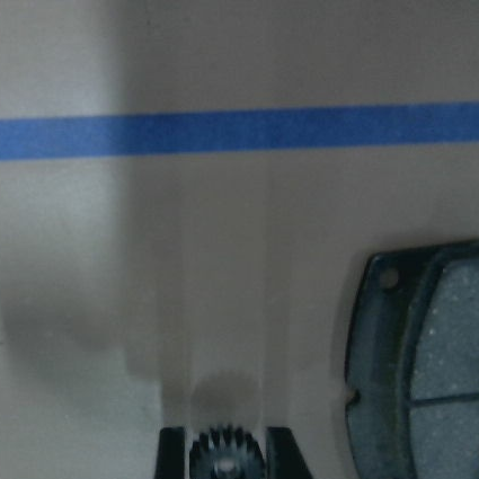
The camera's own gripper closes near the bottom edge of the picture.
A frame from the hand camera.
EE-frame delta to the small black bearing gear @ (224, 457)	Left: 1 mm, up: 6 mm, back: 10 mm
